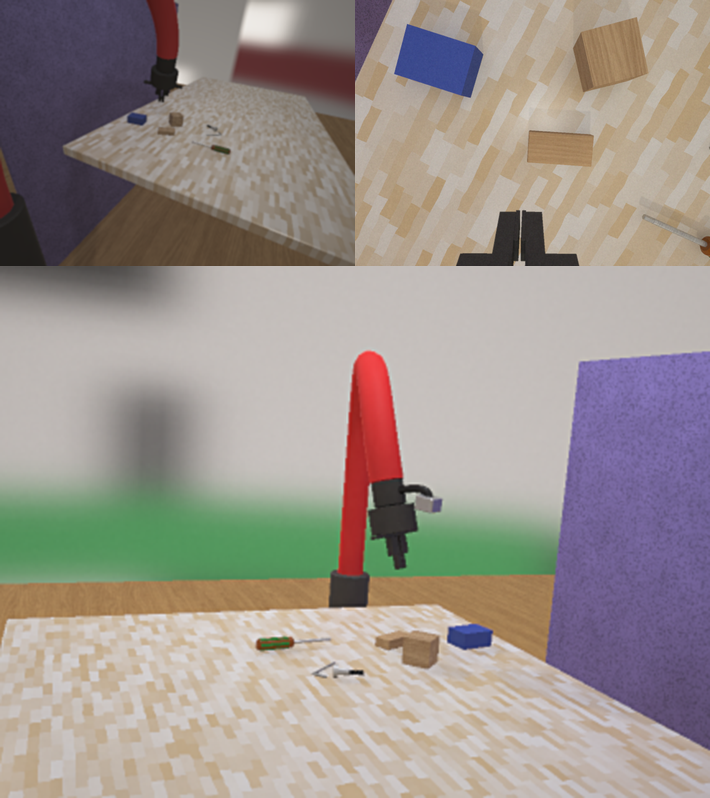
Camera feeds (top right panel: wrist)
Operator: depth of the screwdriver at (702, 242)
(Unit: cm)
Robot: 21.7 cm.
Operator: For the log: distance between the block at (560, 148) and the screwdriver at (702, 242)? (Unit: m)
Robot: 0.164 m.
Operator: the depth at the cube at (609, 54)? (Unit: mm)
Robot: 176 mm.
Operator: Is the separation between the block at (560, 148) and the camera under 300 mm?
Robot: Yep.
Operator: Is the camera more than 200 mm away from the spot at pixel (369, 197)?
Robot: Yep.
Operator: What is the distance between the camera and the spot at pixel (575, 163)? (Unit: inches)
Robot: 8.3 in.
